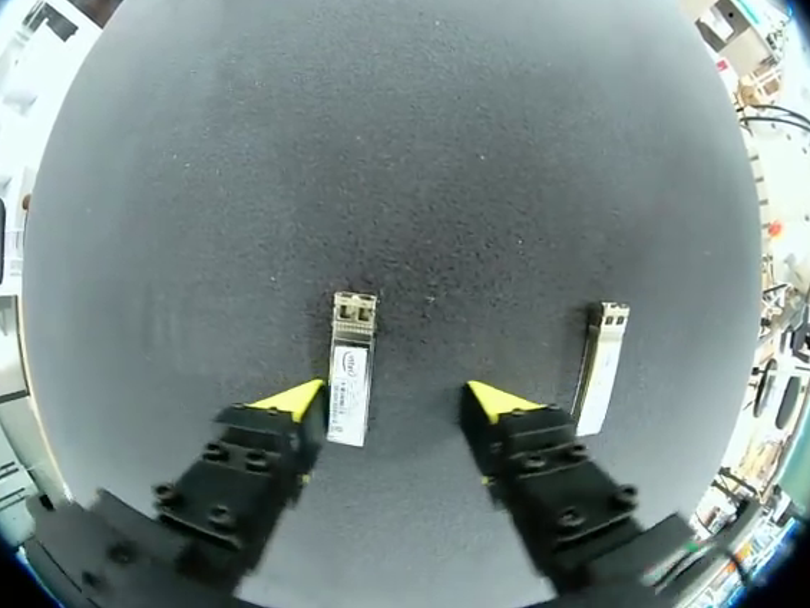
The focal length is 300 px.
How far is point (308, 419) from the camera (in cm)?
8.3
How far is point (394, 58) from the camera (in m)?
0.108
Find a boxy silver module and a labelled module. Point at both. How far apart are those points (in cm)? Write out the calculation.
Boxy silver module: pixel (611, 316), depth ≈ 9.2 cm
Labelled module: pixel (353, 309), depth ≈ 9.5 cm
Gap across the image ≈ 9.6 cm
Depth gap = 9.5 - 9.2 = 0.3 cm
Straight-line distance = sqrt(gap across the image^2 + depth gap^2) = sqrt(9.6^2 + 0.3^2) = 9.6 cm
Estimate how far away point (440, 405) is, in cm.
10.0
